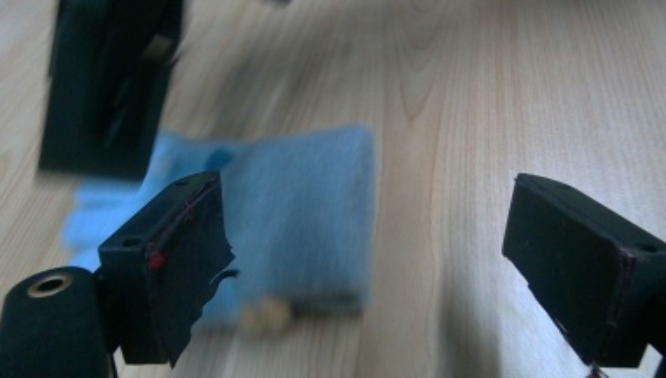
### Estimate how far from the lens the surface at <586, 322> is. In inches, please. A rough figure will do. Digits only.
3

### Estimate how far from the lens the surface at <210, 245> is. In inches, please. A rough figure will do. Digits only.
4

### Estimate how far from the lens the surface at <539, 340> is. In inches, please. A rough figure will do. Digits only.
5

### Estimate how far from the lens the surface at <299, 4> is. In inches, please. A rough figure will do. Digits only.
9

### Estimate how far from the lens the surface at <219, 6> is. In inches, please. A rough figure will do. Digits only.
10

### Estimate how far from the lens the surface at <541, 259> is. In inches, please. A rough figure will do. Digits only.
3

